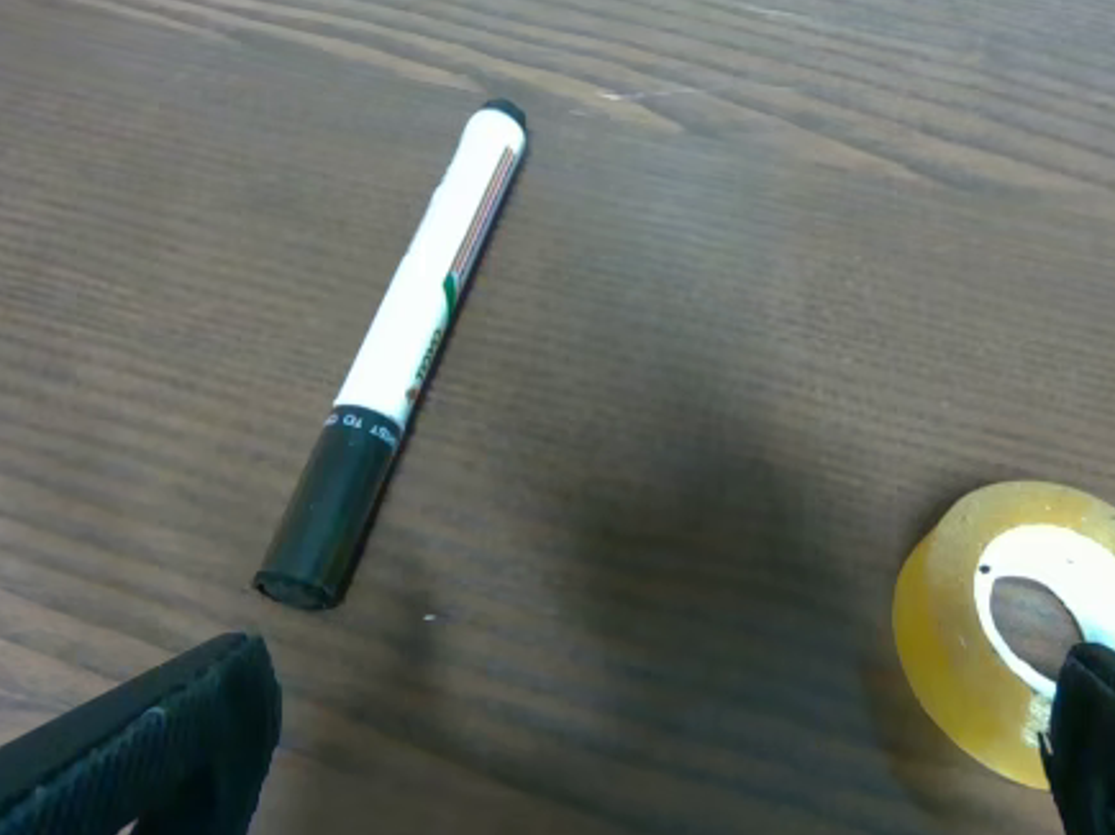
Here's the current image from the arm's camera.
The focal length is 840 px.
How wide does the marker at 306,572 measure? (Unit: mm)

~15 millimetres

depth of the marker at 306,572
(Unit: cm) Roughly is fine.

~15 centimetres

